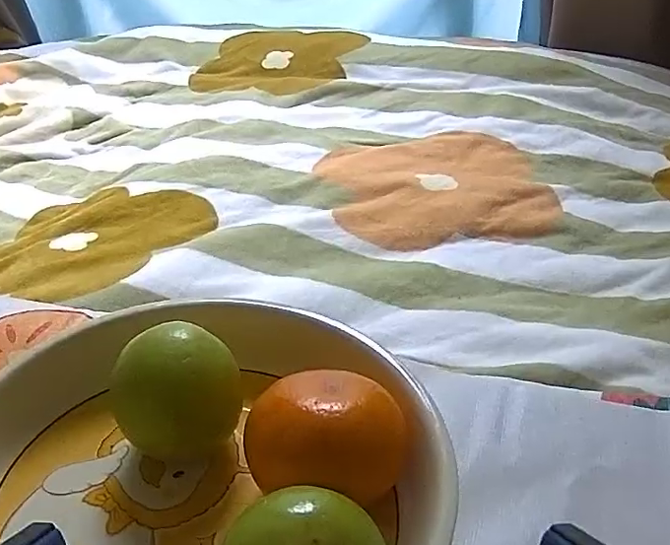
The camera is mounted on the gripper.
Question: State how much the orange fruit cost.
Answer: Can't tell from the photo.

Question: Give me the range from the camera to the floral striped quilt at (x=287, y=194).
Answer: Maybe 817 mm.

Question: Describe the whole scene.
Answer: A cream bowl with a cartoon bird printed inside holds two green fruits and one orange fruit. Behind it lies a green and white striped cover with large mustard and orange flowers, and there is light blue fabric at the back. Two dark gripper tips show at the bottom edge.

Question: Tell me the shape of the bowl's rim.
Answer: The bowl's rim is round.

Question: Guess how far the cream bowl at (x=425, y=422) is from the lens.
Answer: 257 mm from the camera.

